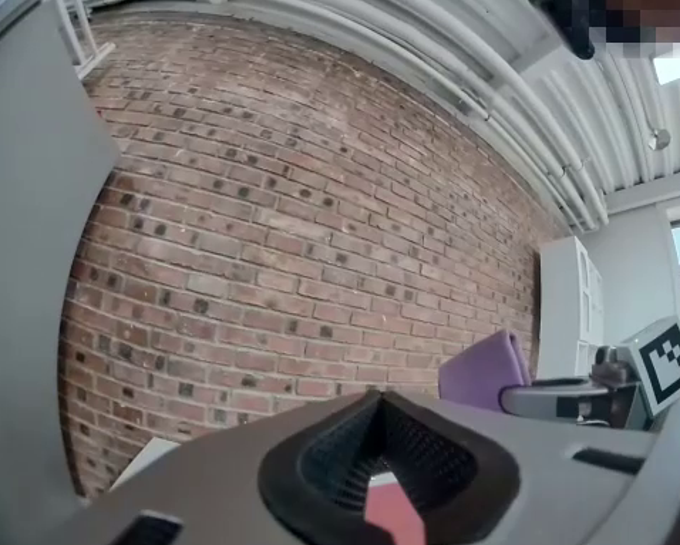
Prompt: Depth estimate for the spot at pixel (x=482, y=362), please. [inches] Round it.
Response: It's 7 inches away.

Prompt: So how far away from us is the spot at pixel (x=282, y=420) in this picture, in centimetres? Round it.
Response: The depth is 8 centimetres.

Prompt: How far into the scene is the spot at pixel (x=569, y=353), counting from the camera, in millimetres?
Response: The depth is 738 millimetres.

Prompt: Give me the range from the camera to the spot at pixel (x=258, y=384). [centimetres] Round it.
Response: Its depth is about 55 centimetres.

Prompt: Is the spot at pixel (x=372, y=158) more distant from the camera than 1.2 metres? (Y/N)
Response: N.

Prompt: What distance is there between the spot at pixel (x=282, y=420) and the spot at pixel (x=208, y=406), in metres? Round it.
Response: Just about 0.63 metres.

